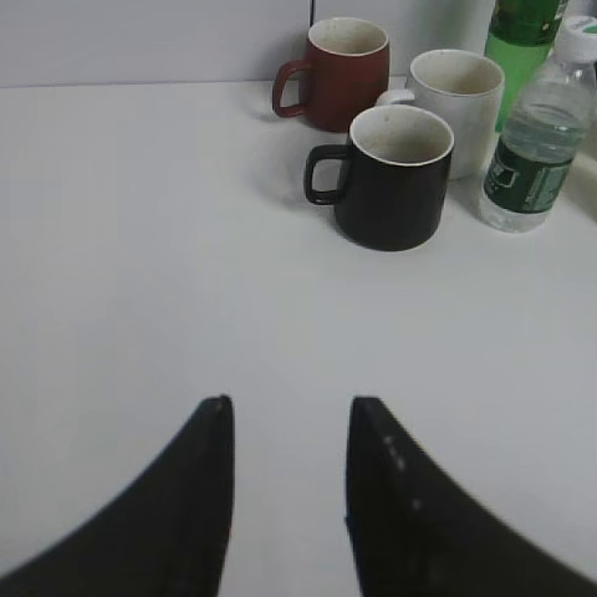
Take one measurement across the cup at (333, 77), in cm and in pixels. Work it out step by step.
Actual span ≈ 10.9 cm
Endpoints: (306, 114), (374, 24)
Span in pixels = √((374 − 306)² + (114 − 24)²) = 113 px
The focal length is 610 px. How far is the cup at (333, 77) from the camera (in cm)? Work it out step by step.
Depth = focal length × actual span / span in pixels = 610 × 10.9 / 113 = 58.8 cm
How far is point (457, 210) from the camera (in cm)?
53.0
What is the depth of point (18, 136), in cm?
59.8
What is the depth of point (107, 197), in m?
0.54
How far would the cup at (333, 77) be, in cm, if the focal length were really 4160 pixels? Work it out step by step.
Depth = focal length × actual span / span in pixels = 4160 × 10.9 / 113 = 401.3 cm
